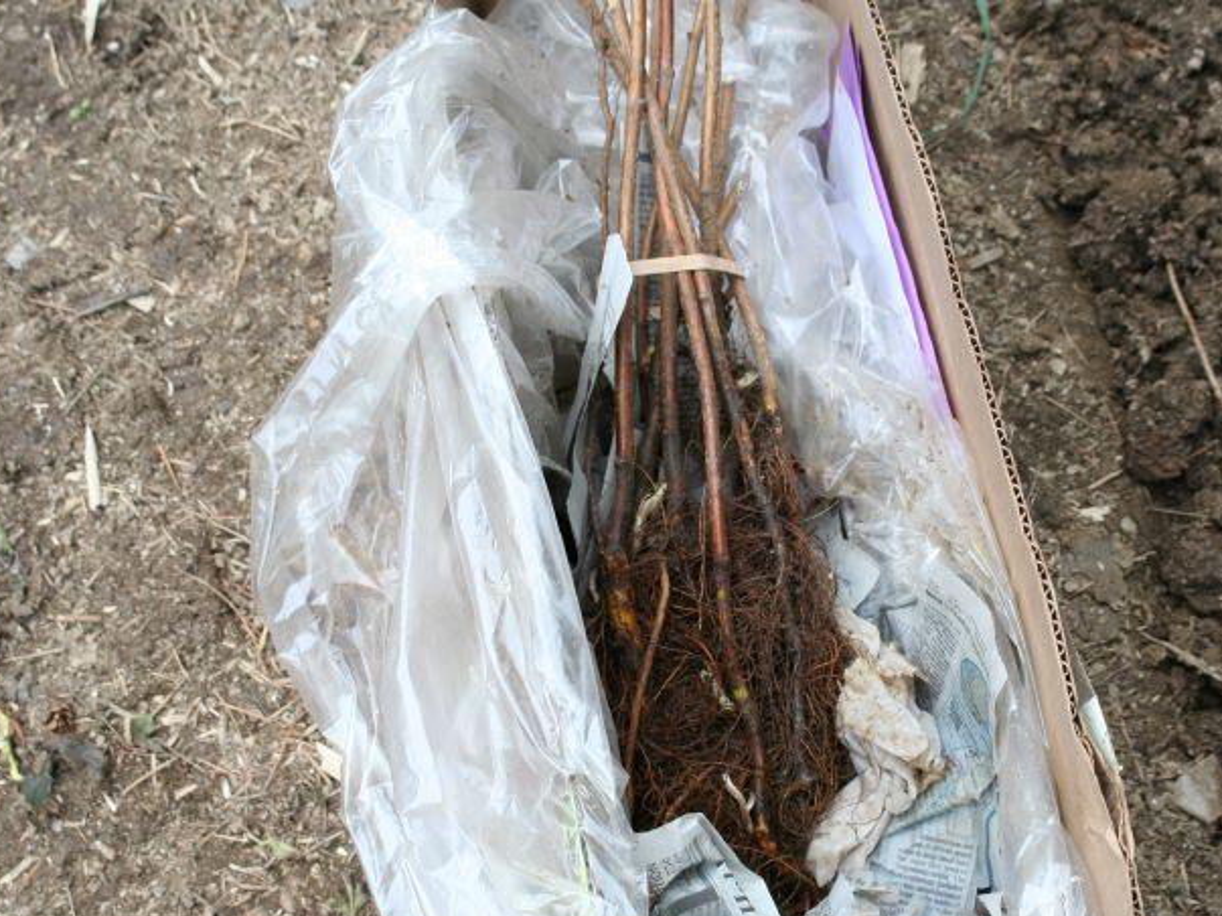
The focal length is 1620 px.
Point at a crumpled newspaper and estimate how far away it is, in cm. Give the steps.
Location: (874, 750)
Edges: (854, 872), (890, 645)
Size in the image = sqrt((890 - 854)^2 + (872 - 645)^2) = 230 px
Actual size: about 11.9 cm
Depth = focal length * actual size / size in the image = 1620 * 11.9 / 230 = 83.8 cm
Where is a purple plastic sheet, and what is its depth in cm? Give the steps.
Location: (890, 221)
Edges: (842, 35), (943, 412)
Size in the image = sqrt((943 - 842)^2 + (412 - 35)^2) = 390 px
Actual size: about 22.5 cm
Depth = focal length * actual size / size in the image = 1620 * 22.5 / 390 = 93.5 cm
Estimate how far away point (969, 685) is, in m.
0.835
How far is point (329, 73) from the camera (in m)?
1.086
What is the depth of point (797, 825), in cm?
84.9
